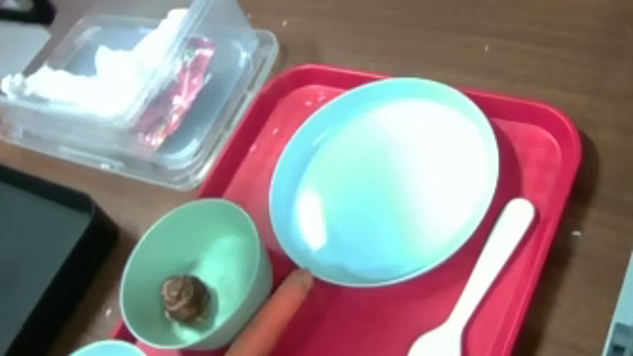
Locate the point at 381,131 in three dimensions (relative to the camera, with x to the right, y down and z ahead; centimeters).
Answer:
(5.5, -3.9, 51.1)

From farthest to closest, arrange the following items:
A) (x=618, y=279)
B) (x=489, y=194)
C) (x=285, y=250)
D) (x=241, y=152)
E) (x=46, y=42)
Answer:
(x=46, y=42) > (x=241, y=152) > (x=285, y=250) > (x=489, y=194) > (x=618, y=279)

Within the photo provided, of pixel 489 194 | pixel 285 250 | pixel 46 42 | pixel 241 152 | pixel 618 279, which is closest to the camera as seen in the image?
pixel 618 279

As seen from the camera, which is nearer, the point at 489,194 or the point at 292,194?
the point at 489,194

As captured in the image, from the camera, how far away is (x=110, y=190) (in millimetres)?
620

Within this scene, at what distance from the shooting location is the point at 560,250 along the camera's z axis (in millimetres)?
402

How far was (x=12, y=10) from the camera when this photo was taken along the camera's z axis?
39.8cm

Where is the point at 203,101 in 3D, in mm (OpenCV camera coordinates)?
(-108, -75, 614)

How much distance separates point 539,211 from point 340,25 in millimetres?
288

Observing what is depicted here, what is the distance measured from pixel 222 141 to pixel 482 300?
0.29 m

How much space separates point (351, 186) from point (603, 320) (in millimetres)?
215

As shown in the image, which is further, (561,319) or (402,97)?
(402,97)

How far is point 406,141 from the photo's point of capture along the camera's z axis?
49.7 centimetres

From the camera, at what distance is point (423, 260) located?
0.44 m

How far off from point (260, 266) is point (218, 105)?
8.60 inches

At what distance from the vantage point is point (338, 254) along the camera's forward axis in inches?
18.47

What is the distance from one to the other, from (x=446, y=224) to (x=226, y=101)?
26.8 cm

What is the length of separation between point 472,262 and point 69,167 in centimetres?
44.3

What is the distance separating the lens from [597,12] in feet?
1.60

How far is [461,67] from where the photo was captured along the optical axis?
0.52 meters

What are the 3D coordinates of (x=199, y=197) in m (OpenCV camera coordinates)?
(-0.100, 0.017, 0.548)

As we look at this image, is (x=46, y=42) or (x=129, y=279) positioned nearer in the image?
(x=129, y=279)

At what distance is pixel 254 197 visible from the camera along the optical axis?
0.54 m
